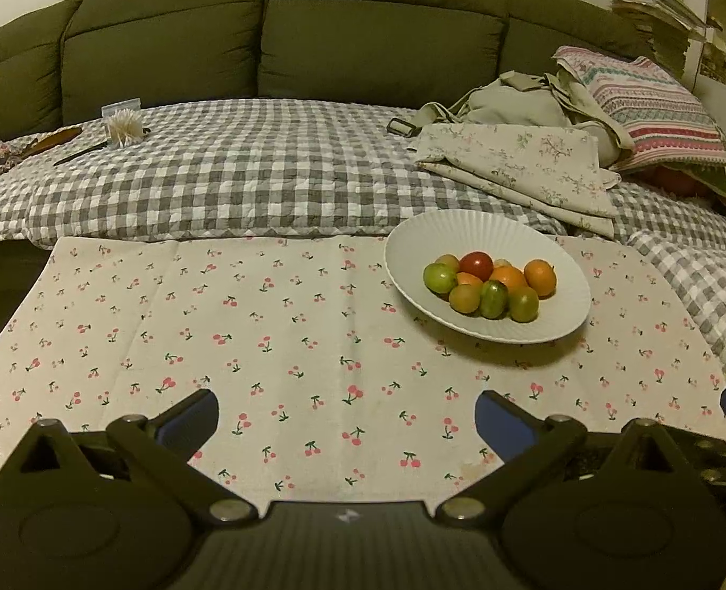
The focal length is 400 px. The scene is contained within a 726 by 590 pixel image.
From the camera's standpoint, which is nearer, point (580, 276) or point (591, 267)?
point (580, 276)

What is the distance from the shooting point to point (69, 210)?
1.356 ft

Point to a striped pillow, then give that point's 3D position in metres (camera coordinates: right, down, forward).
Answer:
(654,107), at (0.553, -0.352, 0.531)

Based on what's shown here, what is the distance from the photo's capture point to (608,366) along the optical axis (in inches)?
12.89

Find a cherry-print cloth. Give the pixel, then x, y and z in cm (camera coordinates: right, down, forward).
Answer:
[245, 342], at (-10.1, 4.1, 33.1)

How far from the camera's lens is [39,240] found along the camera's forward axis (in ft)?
1.344

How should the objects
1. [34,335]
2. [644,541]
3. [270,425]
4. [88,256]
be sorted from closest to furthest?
[644,541], [270,425], [34,335], [88,256]

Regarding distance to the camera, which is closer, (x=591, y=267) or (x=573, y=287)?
(x=573, y=287)

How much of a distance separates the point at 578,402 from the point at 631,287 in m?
0.202

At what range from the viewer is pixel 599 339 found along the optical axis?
0.354m

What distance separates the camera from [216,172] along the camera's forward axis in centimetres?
45.4

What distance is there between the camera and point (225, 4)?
28.85 inches

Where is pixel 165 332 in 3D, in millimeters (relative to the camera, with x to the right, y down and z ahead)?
(-181, 34, 331)

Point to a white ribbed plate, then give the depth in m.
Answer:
(404, 256), 0.392 m

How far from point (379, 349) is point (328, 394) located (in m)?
0.063

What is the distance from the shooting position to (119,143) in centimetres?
53.7

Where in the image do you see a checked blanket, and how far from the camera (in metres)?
[245,177], 0.455 metres

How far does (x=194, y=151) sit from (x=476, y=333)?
433mm

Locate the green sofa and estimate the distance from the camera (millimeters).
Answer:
(378, 32), 767 millimeters

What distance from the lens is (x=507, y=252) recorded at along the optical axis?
42.9cm

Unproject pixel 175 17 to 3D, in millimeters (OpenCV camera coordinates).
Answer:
(-455, -692, 720)

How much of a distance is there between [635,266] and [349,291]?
1.208ft
